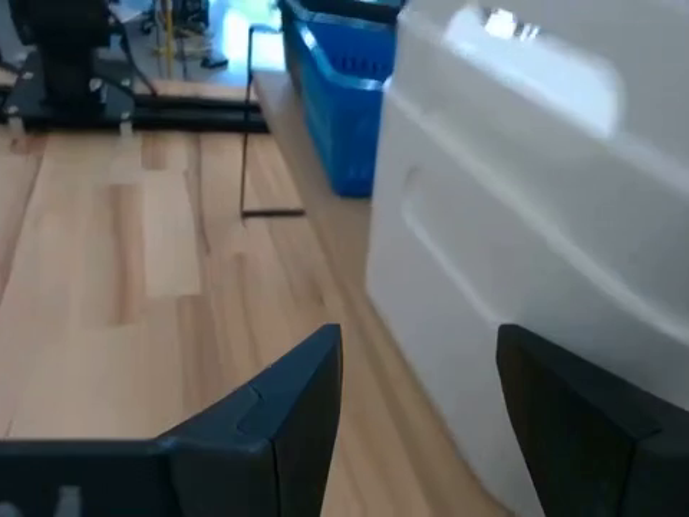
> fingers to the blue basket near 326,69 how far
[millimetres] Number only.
154
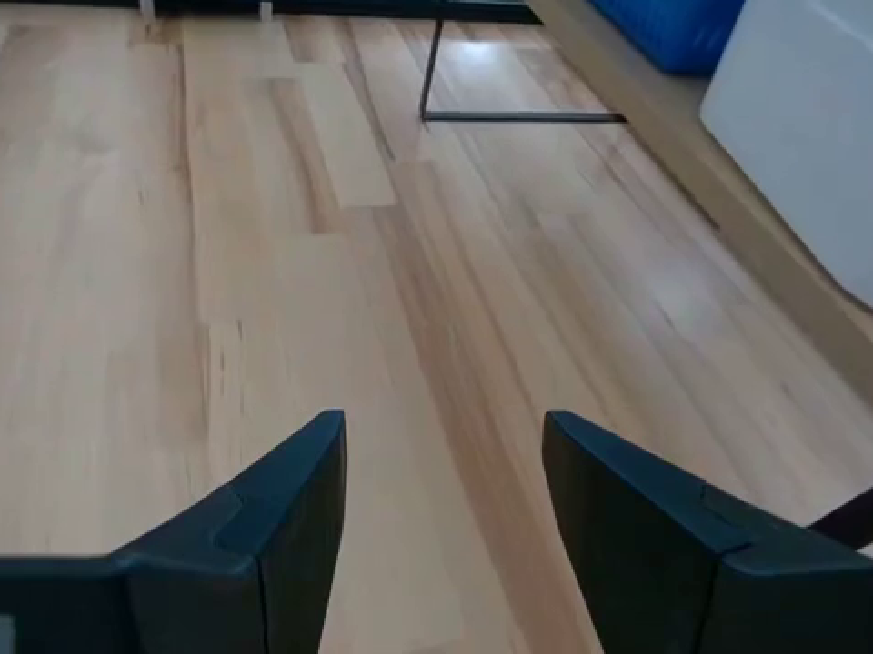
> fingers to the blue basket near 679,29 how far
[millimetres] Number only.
202
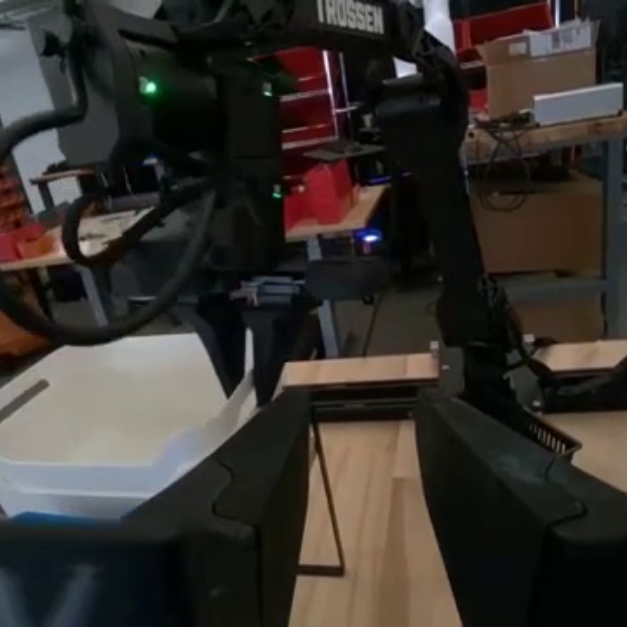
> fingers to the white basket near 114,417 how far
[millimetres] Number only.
419
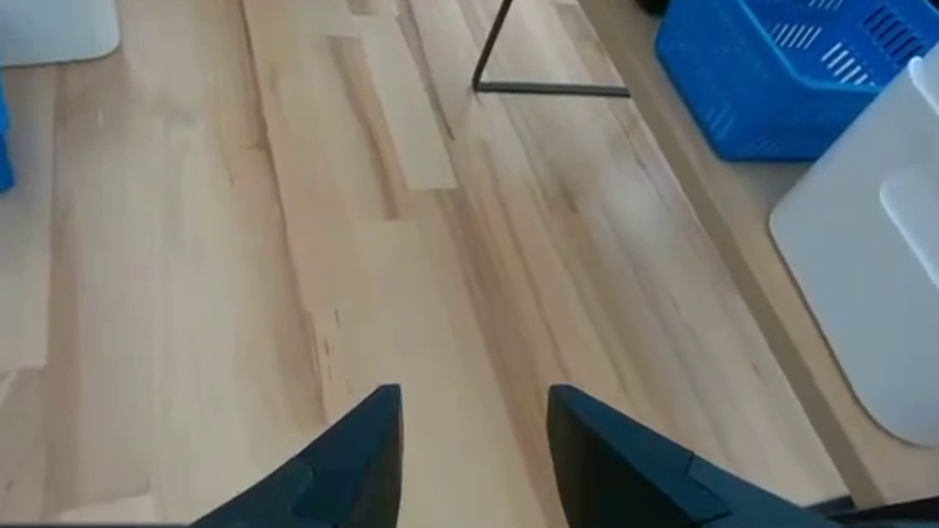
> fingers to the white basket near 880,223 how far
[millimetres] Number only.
188
